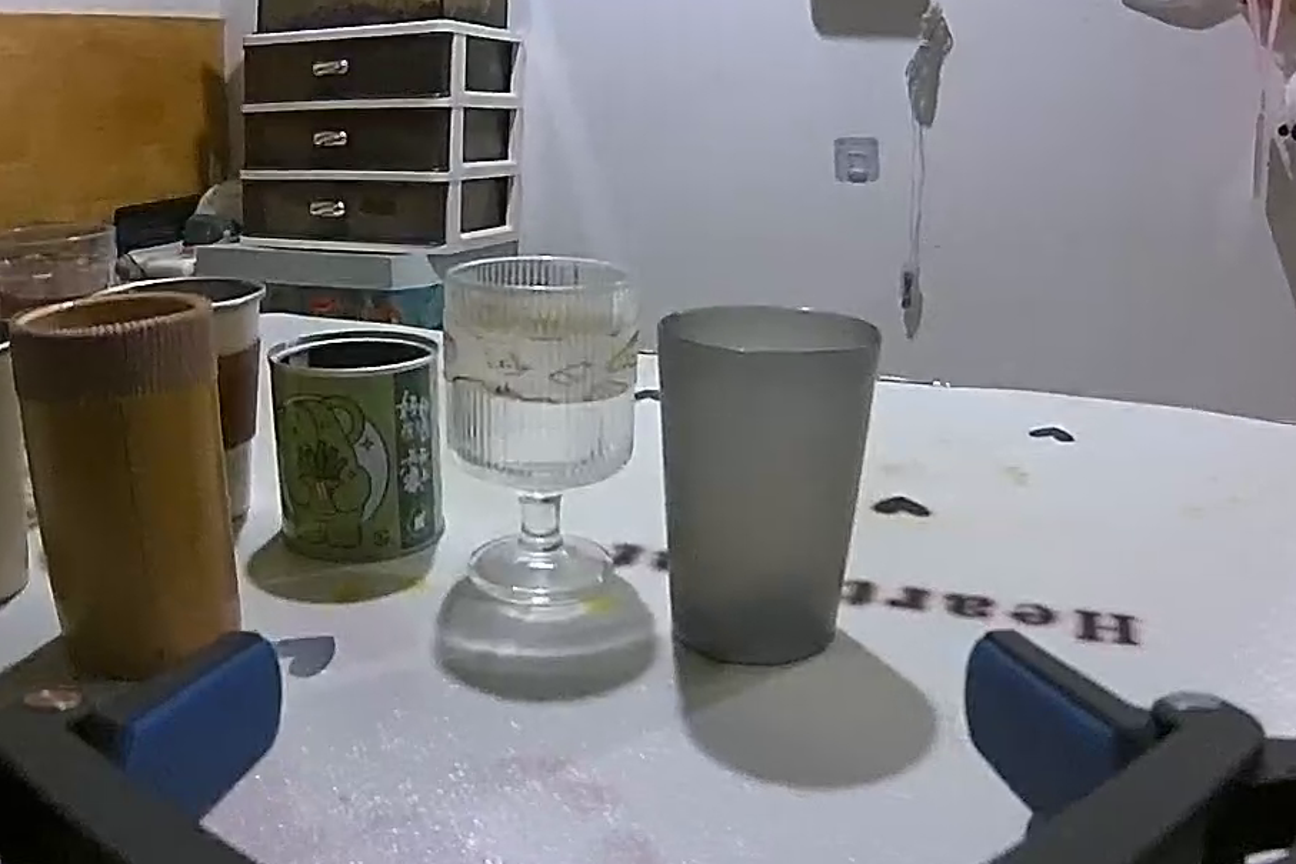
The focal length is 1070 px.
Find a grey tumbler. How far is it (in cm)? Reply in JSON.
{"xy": [763, 387], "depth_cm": 32.4}
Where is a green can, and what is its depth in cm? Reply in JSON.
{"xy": [359, 440], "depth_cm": 41.2}
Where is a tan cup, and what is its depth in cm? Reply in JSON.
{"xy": [112, 374], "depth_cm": 29.5}
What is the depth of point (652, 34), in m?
1.34
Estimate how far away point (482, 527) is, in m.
0.47
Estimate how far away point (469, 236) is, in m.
1.33
